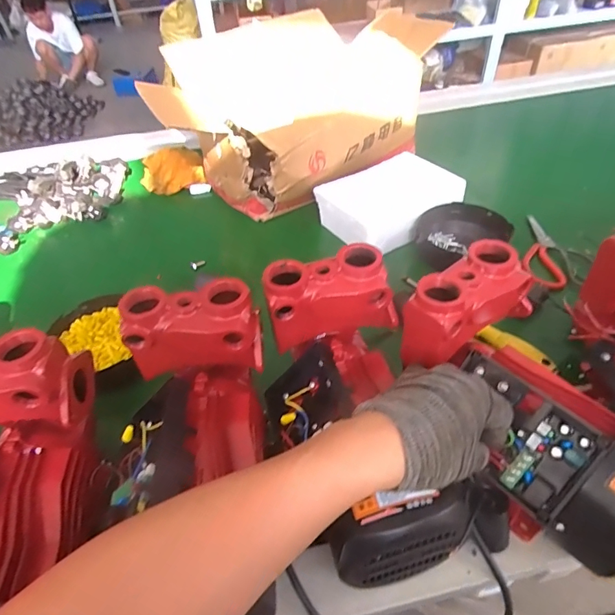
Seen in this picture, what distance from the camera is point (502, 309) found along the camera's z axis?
0.405 m

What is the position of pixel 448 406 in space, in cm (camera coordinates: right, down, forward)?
(9.8, 6.9, 29.6)

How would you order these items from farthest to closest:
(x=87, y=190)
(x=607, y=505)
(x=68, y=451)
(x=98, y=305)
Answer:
(x=87, y=190) → (x=98, y=305) → (x=68, y=451) → (x=607, y=505)

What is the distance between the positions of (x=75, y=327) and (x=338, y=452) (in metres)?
0.473

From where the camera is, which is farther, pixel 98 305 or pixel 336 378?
pixel 98 305

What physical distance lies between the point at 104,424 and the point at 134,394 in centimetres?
4.8

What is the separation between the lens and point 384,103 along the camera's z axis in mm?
865

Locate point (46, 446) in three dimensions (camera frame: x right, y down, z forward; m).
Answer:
(-0.235, 0.125, 0.382)

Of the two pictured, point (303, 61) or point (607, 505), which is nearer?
point (607, 505)

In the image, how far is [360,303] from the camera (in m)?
0.395

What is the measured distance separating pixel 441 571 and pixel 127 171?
91.7 centimetres

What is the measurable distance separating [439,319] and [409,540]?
171 mm

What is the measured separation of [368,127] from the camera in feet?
2.494

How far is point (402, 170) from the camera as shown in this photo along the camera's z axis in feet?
2.580

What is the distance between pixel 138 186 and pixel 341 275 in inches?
27.76

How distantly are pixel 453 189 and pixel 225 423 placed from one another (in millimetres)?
574

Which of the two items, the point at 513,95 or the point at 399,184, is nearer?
the point at 399,184

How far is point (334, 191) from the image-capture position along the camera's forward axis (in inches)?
29.62

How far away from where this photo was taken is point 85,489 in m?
0.372

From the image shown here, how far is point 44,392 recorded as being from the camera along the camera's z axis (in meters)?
0.348

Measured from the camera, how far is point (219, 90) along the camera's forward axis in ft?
2.647

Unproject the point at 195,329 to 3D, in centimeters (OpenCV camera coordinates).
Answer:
(-9.8, 1.9, 37.2)

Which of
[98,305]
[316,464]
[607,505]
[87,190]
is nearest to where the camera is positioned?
[316,464]
